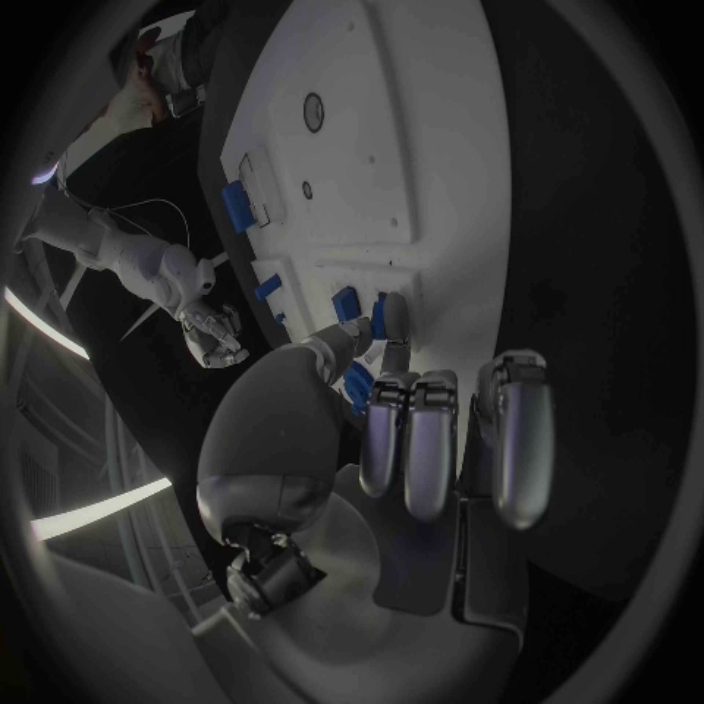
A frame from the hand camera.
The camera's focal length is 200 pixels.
[INFO] the surface at <418, 248> distance from lens: 10.8 cm.
[INFO] farther of the surface at <453, 295> and the surface at <502, 257>: The surface at <453, 295>.
[INFO] the surface at <379, 178> camera depth: 9.1 cm.
